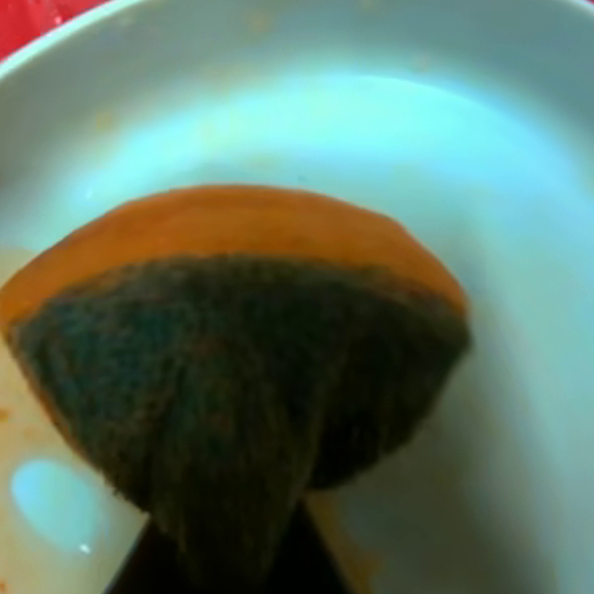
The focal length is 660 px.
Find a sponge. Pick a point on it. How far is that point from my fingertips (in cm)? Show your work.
Where the fingertips would meet: pixel (228, 503), depth: about 9.5 cm
Sponge: pixel (236, 323), depth: about 7.6 cm
Forward = object depth - fingertip depth = 7.6 - 9.5 = -1.9 cm
Right of the fingertips: about 0.1 cm
Down from the fingertips: about -2.8 cm
Total distance = sqrt(forward^2 + right^2 + down^2) = sqrt((-1.9)^2 + 0.1^2 + (-2.8)^2) = 3.4 cm
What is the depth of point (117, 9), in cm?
9.0
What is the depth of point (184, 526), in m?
0.071
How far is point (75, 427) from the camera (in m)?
0.079
